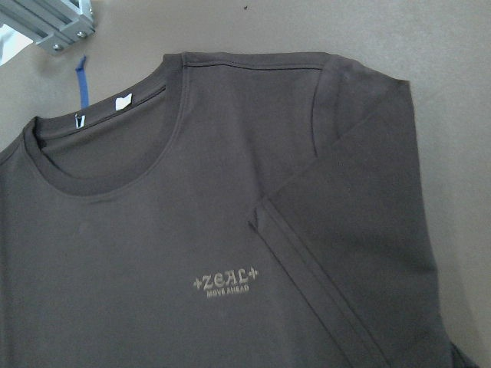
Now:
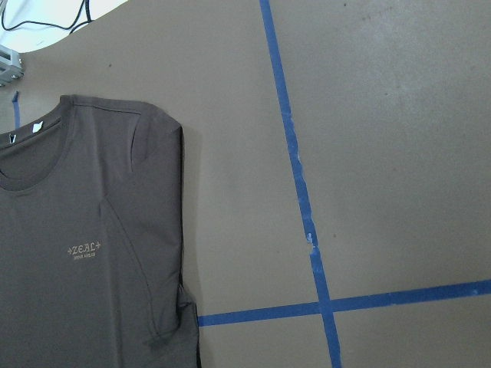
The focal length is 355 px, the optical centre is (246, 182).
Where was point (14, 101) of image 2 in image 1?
[78, 70]
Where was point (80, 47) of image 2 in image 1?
out of view
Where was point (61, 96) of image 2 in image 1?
[165, 56]
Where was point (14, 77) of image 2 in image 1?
[80, 34]
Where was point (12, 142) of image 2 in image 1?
[80, 126]
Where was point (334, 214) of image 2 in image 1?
out of view
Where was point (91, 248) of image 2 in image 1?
[240, 279]
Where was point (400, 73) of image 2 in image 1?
out of view
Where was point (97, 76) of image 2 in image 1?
[225, 24]
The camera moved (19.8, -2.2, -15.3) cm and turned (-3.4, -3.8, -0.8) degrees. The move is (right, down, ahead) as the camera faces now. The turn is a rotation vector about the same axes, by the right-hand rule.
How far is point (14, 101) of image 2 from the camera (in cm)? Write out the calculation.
Match in image 1: (78, 70)
Lens distortion: small
With the camera's turn undone = (78, 70) rotated by (3.4, 3.8, 0.8) degrees = (105, 48)
Shift in x = 105 − 14 = 91 px
Pixels from centre = 105 − 246 = -141 px
Depth = (focal length × move right − pixels from centre × move ahead) / shift = (355 × 19.8 − (-141) × (-15.3)) / 91 = (7029 − 2157.3) / 91 = 4871.7 / 91 = 53.5 cm
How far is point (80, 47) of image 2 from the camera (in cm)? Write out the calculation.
Match in image 1: out of view, so can't triangulate
Depth by eye ≈ 48.6 cm
